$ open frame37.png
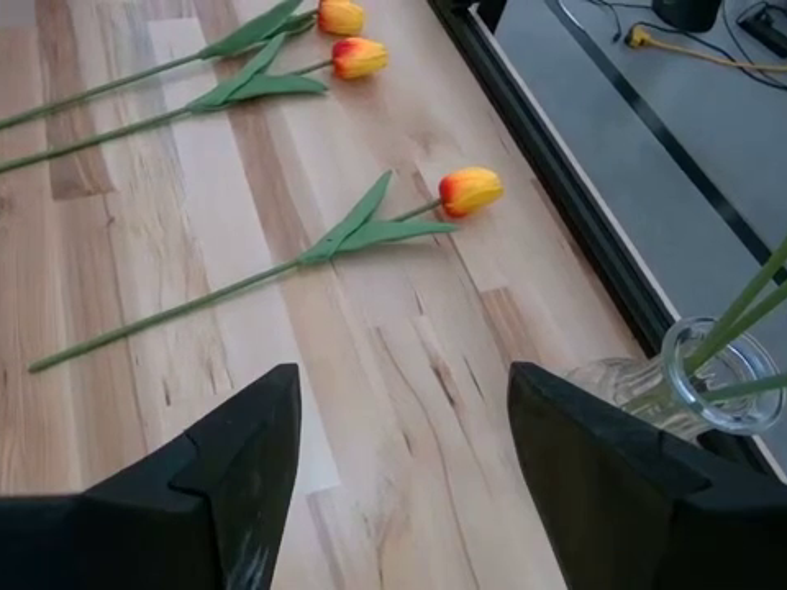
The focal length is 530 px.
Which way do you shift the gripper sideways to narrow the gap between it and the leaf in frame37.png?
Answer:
left
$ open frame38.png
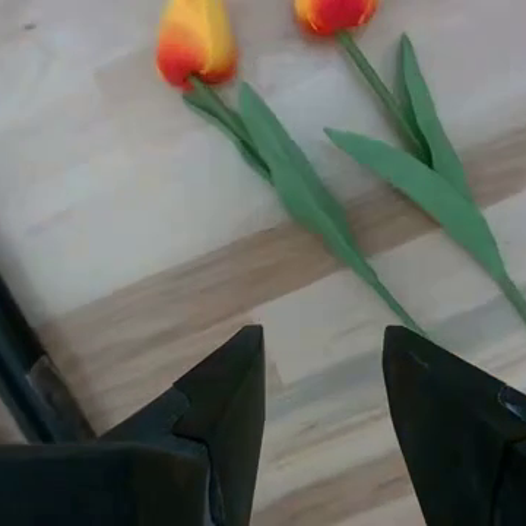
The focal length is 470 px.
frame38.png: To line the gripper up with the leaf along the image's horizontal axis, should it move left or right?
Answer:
right
